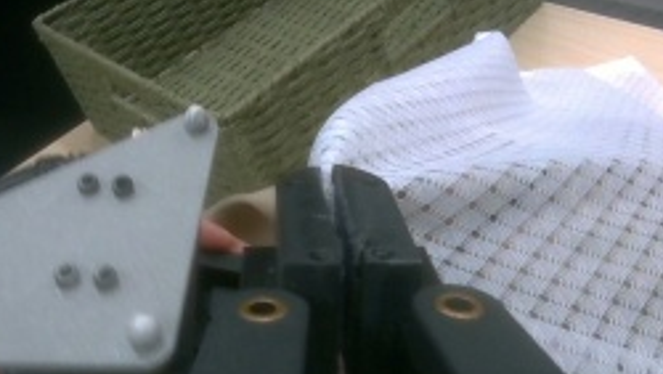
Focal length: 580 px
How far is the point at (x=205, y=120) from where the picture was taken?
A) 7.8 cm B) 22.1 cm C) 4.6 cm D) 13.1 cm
D)
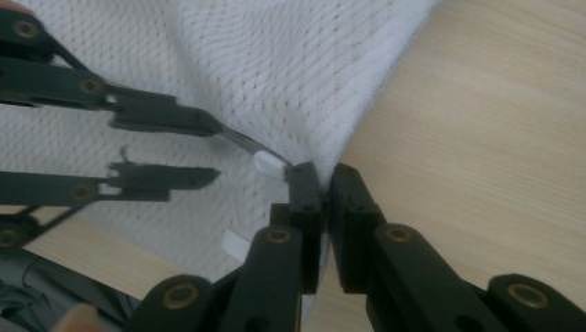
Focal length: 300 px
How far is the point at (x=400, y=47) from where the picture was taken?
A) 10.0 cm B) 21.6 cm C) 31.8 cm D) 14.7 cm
A)
